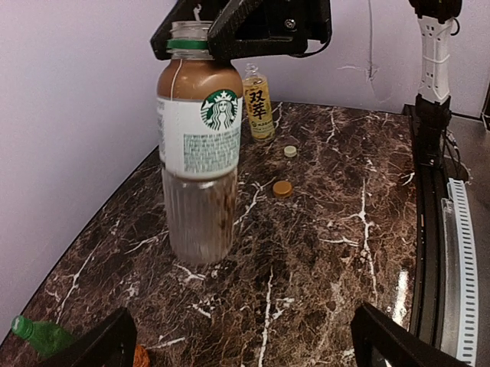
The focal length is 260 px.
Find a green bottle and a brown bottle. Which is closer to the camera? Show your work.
Green bottle: at (47, 336), depth ~ 26.4 cm
Brown bottle: at (200, 87), depth ~ 12.8 cm
Compare the depths: 12.8 < 26.4
Closer to the camera: brown bottle
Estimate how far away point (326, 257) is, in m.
0.412
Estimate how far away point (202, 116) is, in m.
0.135
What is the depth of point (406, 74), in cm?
64.9
